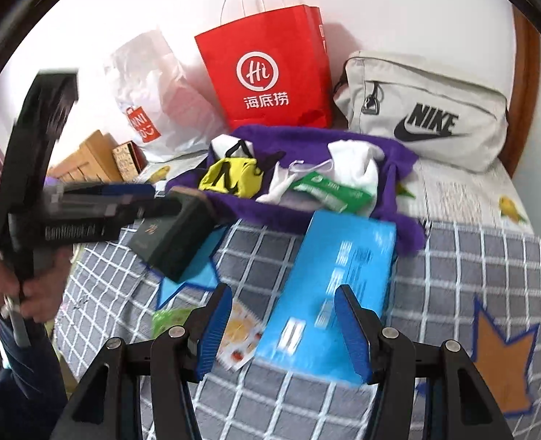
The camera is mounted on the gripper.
**From the camera's point of view, how much farther is the yellow pouch located at (231, 176) than the dark green box located at (173, 238)? [cm] A rough figure will do. Just the number.**
9

**From the camera's point of view, how much farther is the grey Nike bag located at (424, 111) than the surface at (371, 325)? [cm] A rough figure will do. Just the number.**
20

**From the camera's point of view, how much farther is the surface at (189, 161) than the red paper bag located at (268, 71)? [cm] A rough figure will do. Just the number.**
15

**From the camera's point of view, how much farther is the purple towel located at (297, 136) than the surface at (295, 287)? [cm] A rough figure will do. Just the number.**
23

